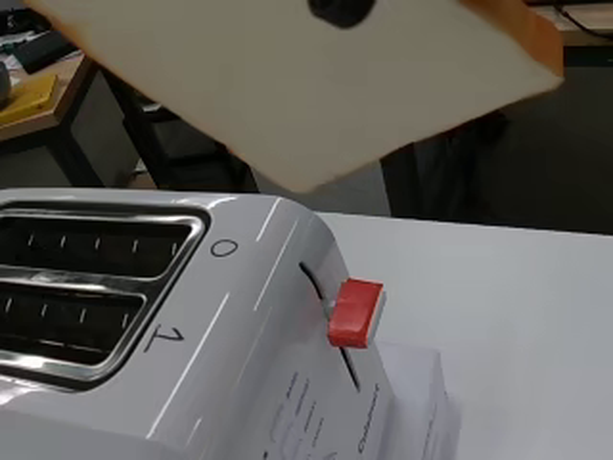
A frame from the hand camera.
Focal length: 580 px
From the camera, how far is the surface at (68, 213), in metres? ~0.328 m.
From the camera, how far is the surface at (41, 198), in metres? ~0.352 m.
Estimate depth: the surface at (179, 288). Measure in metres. ~0.259 m.
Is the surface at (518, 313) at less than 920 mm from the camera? Yes.
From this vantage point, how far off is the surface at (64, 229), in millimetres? ~331 mm.
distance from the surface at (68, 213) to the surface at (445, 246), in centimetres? ~35.0 cm.
